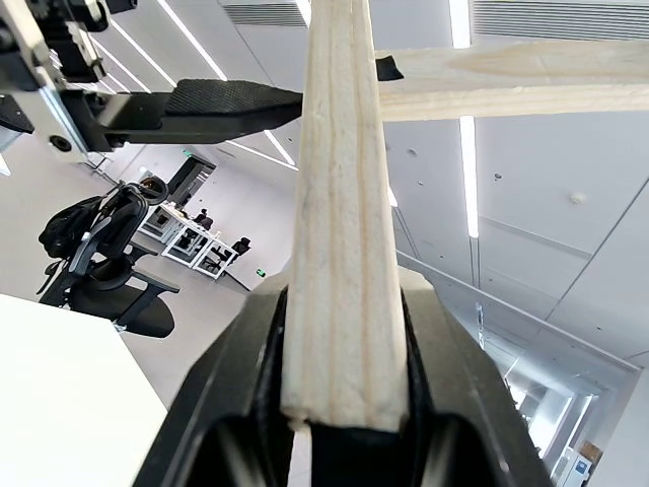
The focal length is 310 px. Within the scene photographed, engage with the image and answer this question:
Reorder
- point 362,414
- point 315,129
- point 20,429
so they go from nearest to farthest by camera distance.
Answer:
point 362,414
point 315,129
point 20,429

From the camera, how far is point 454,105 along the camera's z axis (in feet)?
0.449

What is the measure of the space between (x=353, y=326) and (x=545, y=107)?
0.469 feet

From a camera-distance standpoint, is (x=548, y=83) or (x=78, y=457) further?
(x=78, y=457)

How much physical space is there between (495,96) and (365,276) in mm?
118

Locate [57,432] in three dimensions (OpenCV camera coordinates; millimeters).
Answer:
(-371, 232, 405)

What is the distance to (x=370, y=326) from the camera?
0.205 ft

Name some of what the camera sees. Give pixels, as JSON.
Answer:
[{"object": "crossbar", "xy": [506, 76]}]

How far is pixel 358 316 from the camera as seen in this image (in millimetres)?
63

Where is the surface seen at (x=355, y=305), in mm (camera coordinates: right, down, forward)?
(4, 10, 64)

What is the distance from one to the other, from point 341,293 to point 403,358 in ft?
0.058

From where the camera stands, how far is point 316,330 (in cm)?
6.3

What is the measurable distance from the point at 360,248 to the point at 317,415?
36mm

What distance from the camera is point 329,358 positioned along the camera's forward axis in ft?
0.202

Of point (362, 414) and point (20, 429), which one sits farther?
point (20, 429)

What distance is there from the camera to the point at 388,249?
0.233 feet

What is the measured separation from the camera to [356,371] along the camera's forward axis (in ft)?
0.199

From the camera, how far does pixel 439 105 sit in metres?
0.137
